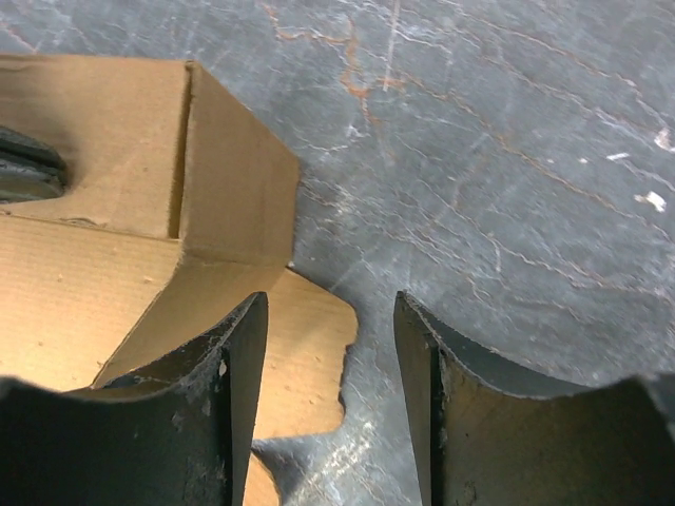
1. I need to know if the point at column 438, row 225 is closer than 70 mm to the camera.
No
2. The point at column 614, row 284: less than 370 mm from camera?
Yes
3. Which is nearest the camera out of the point at column 224, row 238 and the point at column 544, row 338?
The nearer one is the point at column 224, row 238.
4. What depth does the camera see the point at column 324, row 286 at?
Close to 192 mm.
5. From the camera, how far is the point at column 248, row 97?
Depth: 206 mm.
6. Depth reading at the point at column 313, row 359?
It's 187 mm away.
7. Compute the norm of the vector from the point at column 224, row 238 to the point at column 544, row 338.
Best guess: 135 mm.
